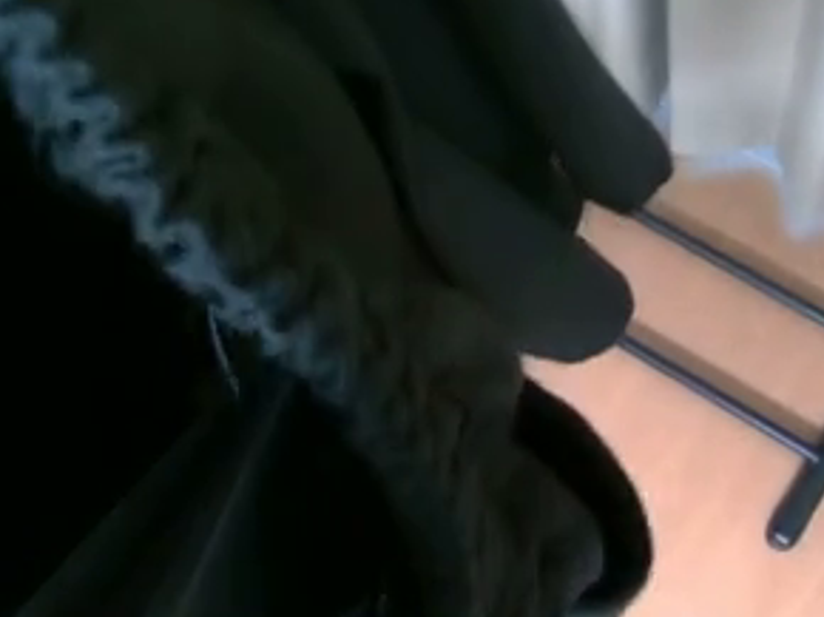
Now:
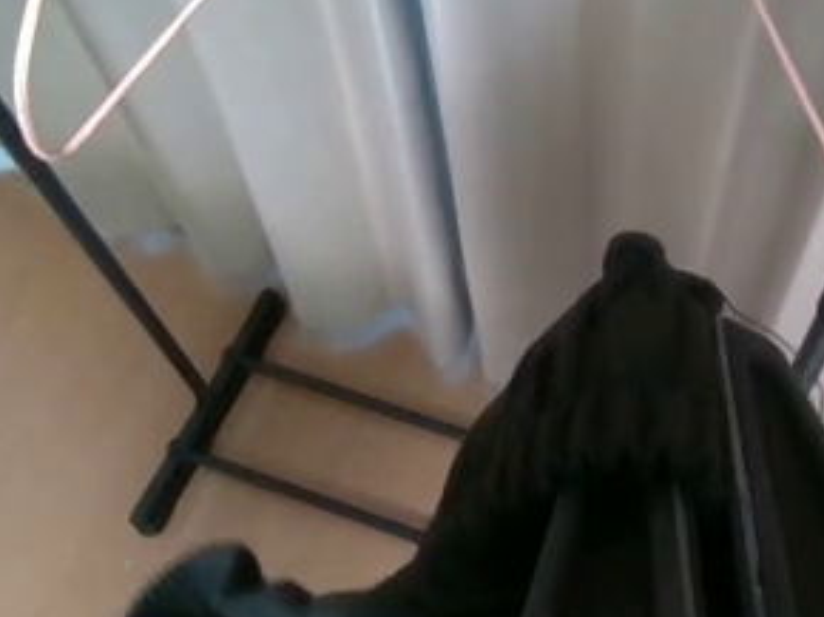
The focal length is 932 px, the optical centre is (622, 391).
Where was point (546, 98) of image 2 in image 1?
out of view
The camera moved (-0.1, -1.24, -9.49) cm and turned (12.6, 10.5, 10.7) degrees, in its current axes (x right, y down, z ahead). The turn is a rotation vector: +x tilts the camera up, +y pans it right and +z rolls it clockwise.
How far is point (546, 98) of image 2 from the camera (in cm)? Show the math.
In image 1: out of view, so can't triangulate
Estimated depth ≈ 88.5 cm
